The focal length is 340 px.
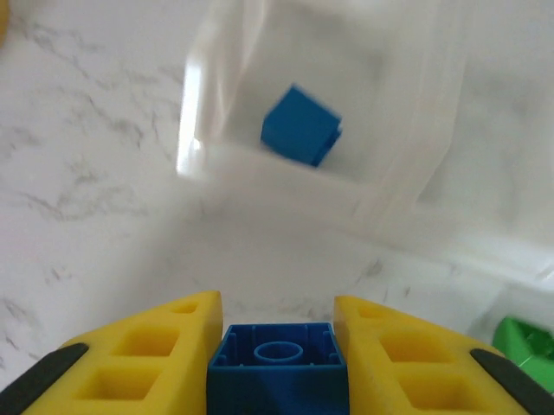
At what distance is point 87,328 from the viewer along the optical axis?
7.81 inches

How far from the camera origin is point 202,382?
74 mm

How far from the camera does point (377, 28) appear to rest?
26.5 centimetres

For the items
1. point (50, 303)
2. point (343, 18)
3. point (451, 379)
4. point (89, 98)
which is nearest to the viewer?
point (451, 379)

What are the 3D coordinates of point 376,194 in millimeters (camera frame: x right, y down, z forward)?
(55, -7, 187)

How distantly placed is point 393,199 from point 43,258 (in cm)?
21.0

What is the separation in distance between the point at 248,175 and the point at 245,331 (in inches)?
4.11

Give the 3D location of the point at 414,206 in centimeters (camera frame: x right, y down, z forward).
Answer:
(7.7, 0.0, 18.7)

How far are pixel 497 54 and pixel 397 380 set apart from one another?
1.033 ft

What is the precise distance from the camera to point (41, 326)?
19.6 cm

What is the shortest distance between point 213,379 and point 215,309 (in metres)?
0.017

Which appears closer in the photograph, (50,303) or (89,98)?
(50,303)

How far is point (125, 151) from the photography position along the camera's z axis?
0.737 feet

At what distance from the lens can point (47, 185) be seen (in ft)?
0.702

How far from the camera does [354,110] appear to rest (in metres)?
0.248

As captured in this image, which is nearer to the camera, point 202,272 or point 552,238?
point 202,272

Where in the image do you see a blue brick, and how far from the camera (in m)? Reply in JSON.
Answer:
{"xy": [277, 367], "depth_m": 0.079}

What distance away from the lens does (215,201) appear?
22.4 centimetres

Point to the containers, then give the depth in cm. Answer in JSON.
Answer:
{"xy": [195, 130], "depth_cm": 17.7}
